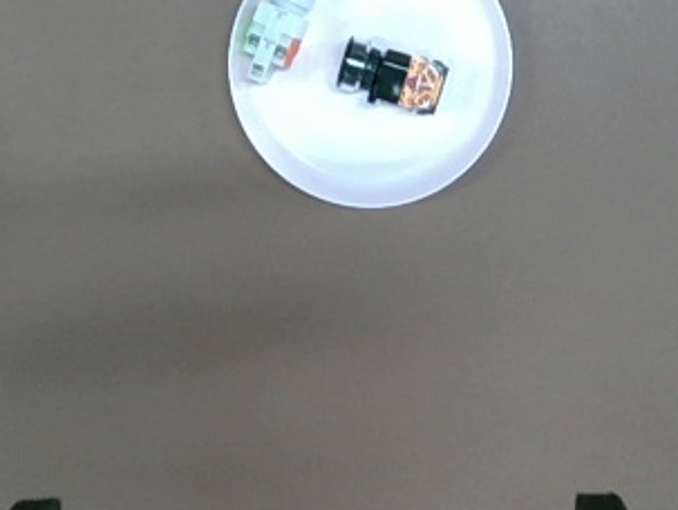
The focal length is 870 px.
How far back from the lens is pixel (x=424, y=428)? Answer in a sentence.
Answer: Its depth is about 63.0 cm.
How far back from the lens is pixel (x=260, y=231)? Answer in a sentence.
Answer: Its depth is about 60.6 cm.
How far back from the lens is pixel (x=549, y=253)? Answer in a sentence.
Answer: Its depth is about 59.6 cm.
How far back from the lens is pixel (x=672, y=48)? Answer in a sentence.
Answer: Its depth is about 55.9 cm.
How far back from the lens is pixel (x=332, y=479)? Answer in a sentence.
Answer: Its depth is about 64.4 cm.
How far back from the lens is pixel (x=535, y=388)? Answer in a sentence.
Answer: Its depth is about 61.8 cm.
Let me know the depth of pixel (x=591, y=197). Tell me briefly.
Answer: About 58.5 cm.
